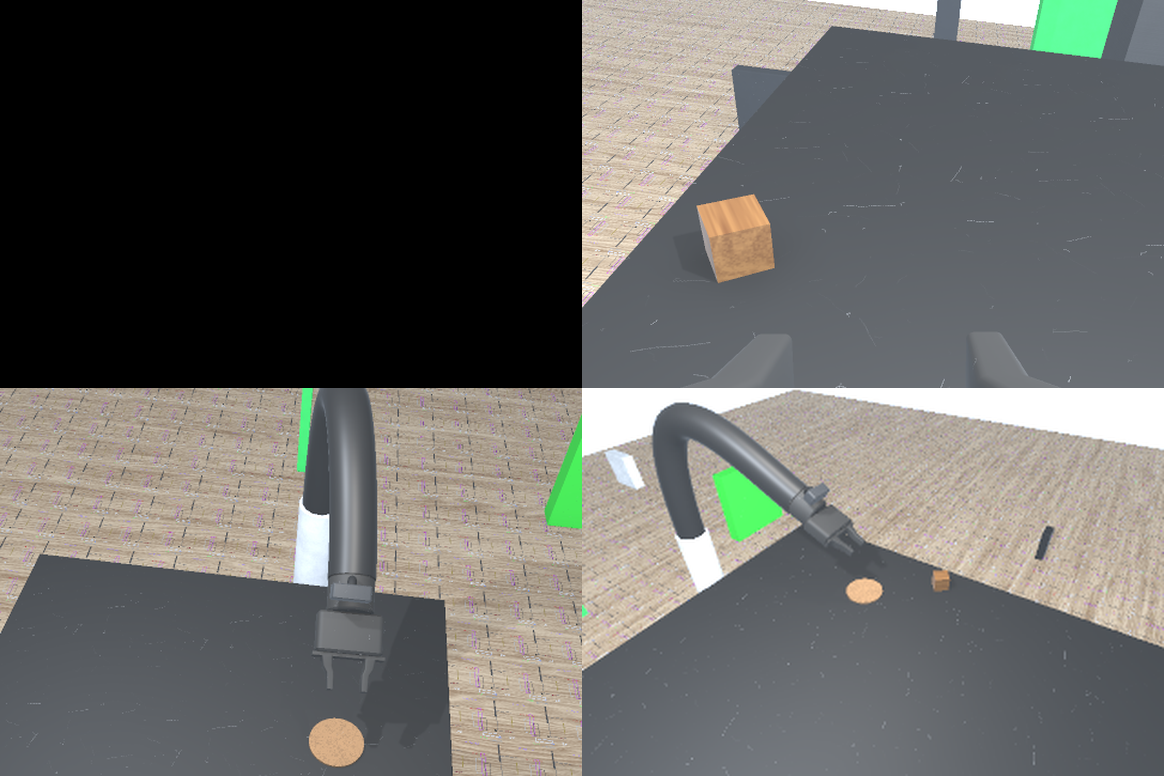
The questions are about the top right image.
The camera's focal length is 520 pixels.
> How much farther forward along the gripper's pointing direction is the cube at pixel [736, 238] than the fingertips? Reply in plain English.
About 178 millimetres.
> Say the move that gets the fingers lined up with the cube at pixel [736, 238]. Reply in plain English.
Translate 97 millimetres to the left and 1 millimetre up.
